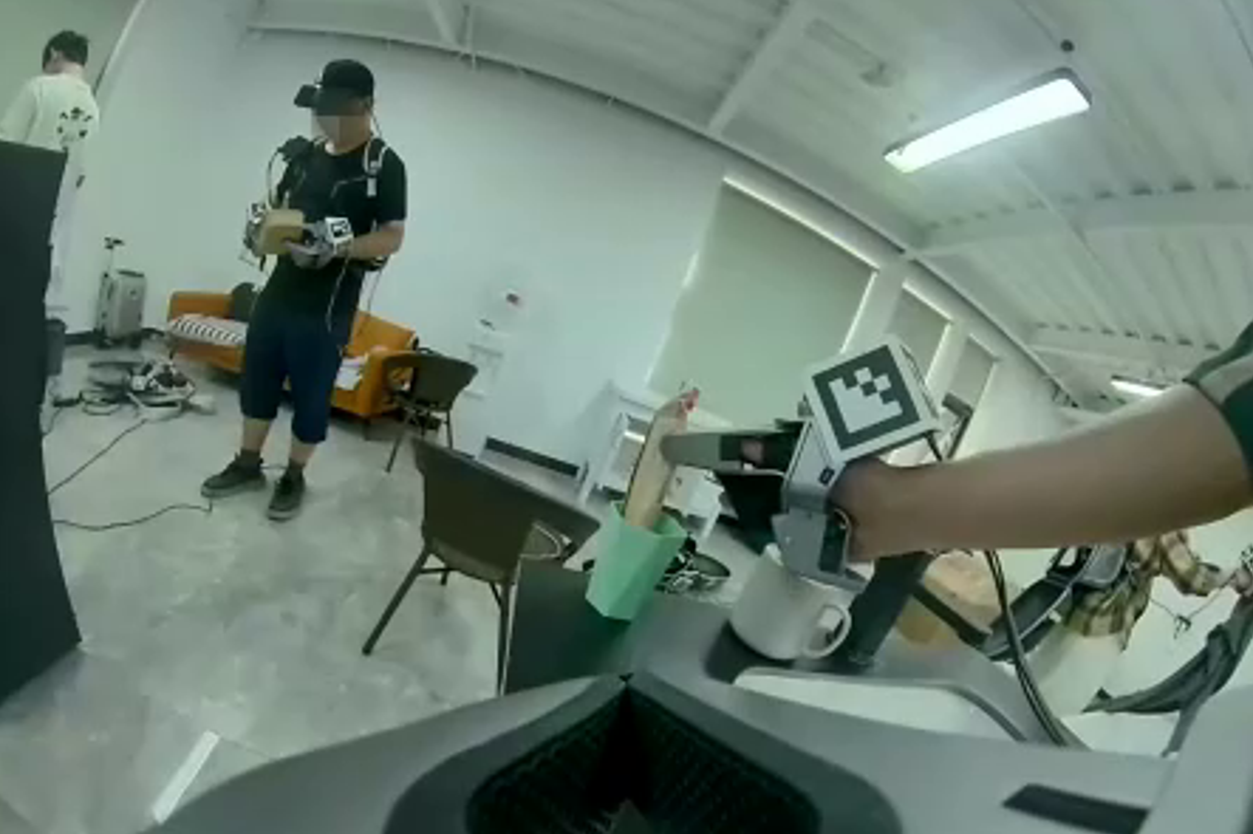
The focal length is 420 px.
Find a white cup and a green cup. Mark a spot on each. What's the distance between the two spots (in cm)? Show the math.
White cup: pixel (782, 609), depth ≈ 38.5 cm
Green cup: pixel (629, 558), depth ≈ 36.0 cm
Offset across the image ≈ 15.9 cm
Depth offset = 38.5 − 36.0 = 2.5 cm
Total distance = √(offset across the image² + depth offset²) = √(15.9² + 2.5²) = 16.1 cm
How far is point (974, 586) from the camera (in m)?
2.457
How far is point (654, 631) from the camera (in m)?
0.380
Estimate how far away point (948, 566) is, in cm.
272.5
